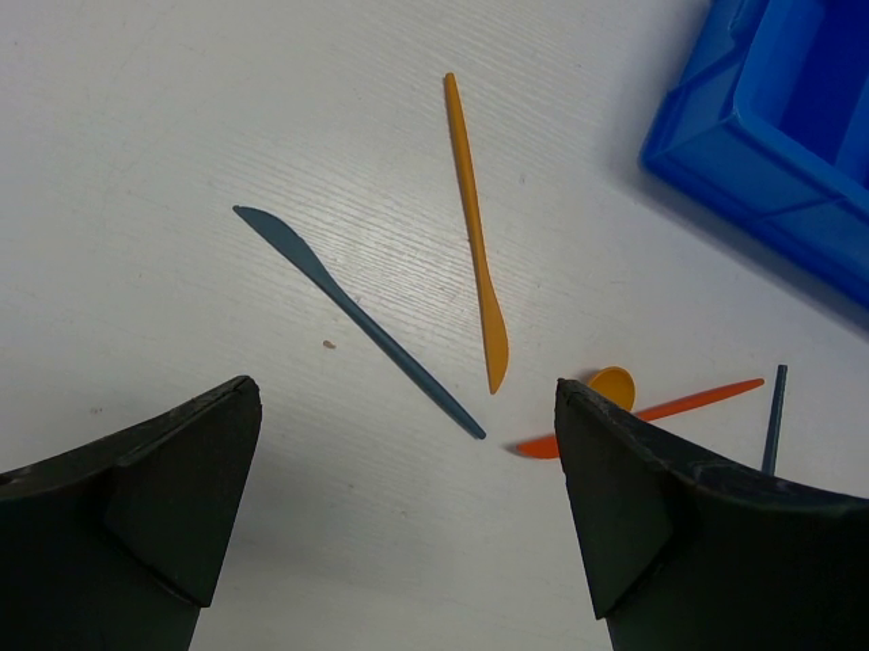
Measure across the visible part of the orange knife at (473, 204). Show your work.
True size ≈ 18.4 cm
Opposite edges: (454, 75), (501, 382)
Size in pixels = √((501 - 454)² + (382 - 75)²) = 311 px
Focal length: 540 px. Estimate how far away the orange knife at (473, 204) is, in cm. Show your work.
Distance = focal length · true size / size in pixels = 540 · 18.4 / 311 = 31.9 cm
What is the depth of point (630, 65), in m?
0.34
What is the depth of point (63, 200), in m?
0.27
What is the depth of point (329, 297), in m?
0.29
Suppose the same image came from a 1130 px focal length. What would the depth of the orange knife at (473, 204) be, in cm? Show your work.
Distance = focal length · true size / size in pixels = 1130 · 18.4 / 311 = 66.9 cm
